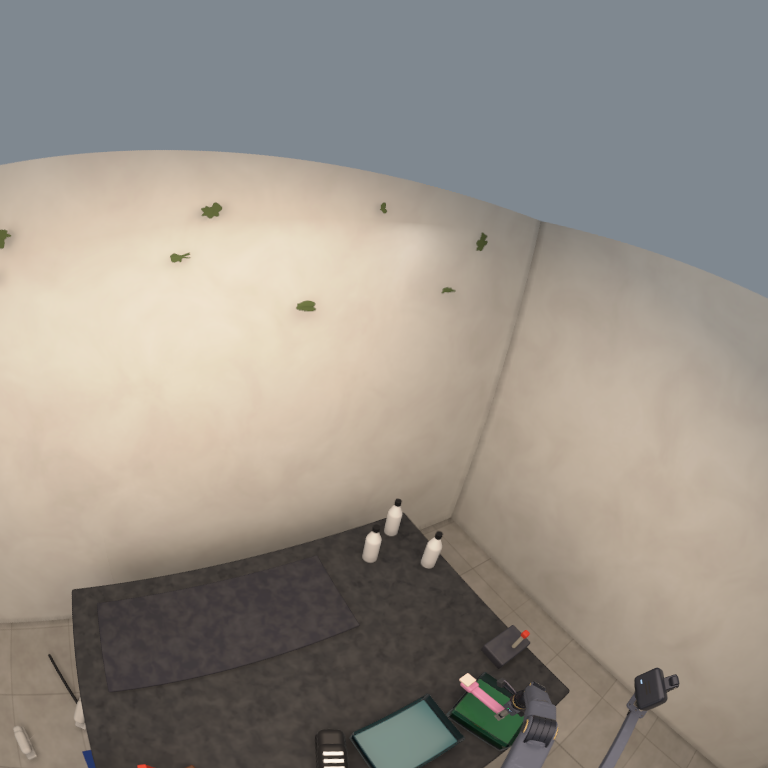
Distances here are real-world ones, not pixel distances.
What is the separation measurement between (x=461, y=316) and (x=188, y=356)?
1337 mm

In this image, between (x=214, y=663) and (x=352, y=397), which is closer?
(x=214, y=663)

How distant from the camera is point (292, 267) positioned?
52.72 inches

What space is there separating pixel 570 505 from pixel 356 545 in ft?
4.176

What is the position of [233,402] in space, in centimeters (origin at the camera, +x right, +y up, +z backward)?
(-61.7, -7.6, -145.8)

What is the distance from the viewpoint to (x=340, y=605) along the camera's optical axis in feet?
4.389

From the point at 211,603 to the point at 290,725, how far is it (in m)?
0.578

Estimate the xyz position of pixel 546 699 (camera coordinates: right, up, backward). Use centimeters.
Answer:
(40.2, -78.1, -63.7)

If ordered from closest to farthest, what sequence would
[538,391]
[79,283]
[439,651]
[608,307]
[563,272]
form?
[79,283], [439,651], [608,307], [563,272], [538,391]

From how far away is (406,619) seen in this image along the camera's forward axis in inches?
52.39

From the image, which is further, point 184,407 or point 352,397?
point 352,397

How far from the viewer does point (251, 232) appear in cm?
119.3

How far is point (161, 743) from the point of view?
647mm

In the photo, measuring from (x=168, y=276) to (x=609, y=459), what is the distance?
2186 millimetres

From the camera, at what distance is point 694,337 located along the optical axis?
1295 millimetres

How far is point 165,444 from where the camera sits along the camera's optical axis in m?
1.360

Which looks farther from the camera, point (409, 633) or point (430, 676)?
point (409, 633)

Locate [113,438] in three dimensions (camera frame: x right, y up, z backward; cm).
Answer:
(-107.5, -21.6, -121.6)

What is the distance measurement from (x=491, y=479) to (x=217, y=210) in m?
2.305

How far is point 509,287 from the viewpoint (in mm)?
2031

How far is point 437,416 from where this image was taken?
219.8 centimetres

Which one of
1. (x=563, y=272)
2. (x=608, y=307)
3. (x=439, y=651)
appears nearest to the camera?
(x=439, y=651)

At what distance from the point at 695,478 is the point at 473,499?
5.360 ft
